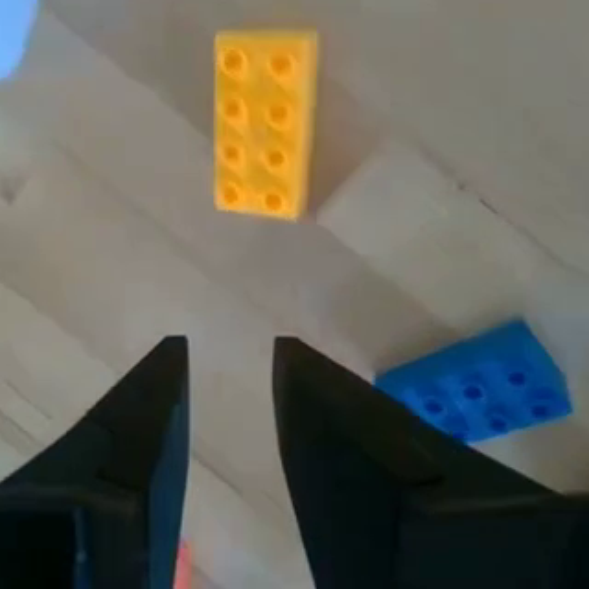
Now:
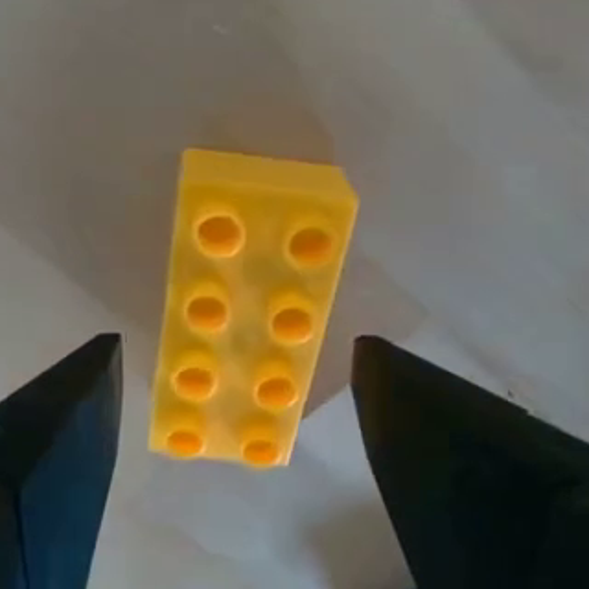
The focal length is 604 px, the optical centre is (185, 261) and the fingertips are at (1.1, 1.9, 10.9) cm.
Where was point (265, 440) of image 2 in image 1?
[275, 194]
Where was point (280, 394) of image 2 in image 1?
[279, 162]
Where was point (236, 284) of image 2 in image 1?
[246, 92]
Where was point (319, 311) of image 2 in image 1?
[293, 108]
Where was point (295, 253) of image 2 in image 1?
[274, 70]
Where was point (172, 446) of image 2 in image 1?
[222, 195]
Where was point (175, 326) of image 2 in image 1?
[218, 120]
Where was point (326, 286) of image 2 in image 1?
[295, 91]
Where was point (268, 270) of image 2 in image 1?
[261, 82]
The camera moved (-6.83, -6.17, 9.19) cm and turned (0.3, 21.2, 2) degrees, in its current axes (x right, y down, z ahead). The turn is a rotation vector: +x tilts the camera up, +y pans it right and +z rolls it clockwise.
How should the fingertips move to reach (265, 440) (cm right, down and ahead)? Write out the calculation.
Same point in image 1: (275, 194)
Lens distortion: small
Without the rotation = (275, 194) rotated by (-0.3, -21.2, -2) degrees = (46, 197)
Shift in y = 197 - 440 = -243 px
Pixels from centre = 197 - 261 = -64 px
Depth = (focal length · move down - pixels from centre · move ahead) / shift = (604 · (-6.17) - (-64) · 9.19) / (-243) = (-3726.68 - (-588.16)) / (-243) = -3138.52 / (-243) = 12.9 cm
Right of the camera = (x - centre x) · depth / focal length = (265 - 185) · 12.9 / 604 = 1.7 cm
Down from the camera = (y - centre y) · depth / focal length = (440 - 261) · 12.9 / 604 = 3.8 cm
Offset = (right, down, depth) - fingertips = (1.7, 3.8, 12.9) - (1.1, 1.9, 10.9) = (0.6, 1.9, 2.0) cm
Between the fingers? no
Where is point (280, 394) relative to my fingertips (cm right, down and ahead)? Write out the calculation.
Same point in image 1: (279, 162)
Lens distortion: small
Without the rotation = (279, 162) rotated by (-0.3, -21.2, -2) degrees = (49, 165)
Shift in x = 49 - 280 = -231 px
Pixels from centre = 49 - 185 = -136 px
Depth = (focal length · move right - pixels from centre · move ahead) / shift = (604 · (-6.83) - (-136) · 9.19) / (-231) = (-4125.32 - (-1249.84)) / (-231) = -2875.48 / (-231) = 12.4 cm
Right of the camera = (x - centre x) · depth / focal length = (280 - 185) · 12.4 / 604 = 2.0 cm
Down from the camera = (y - centre y) · depth / focal length = (394 - 261) · 12.4 / 604 = 2.7 cm
Offset = (right, down, depth) - fingertips = (2.0, 2.7, 12.4) - (1.1, 1.9, 10.9) = (0.9, 0.8, 1.5) cm
Between the fingers? maybe
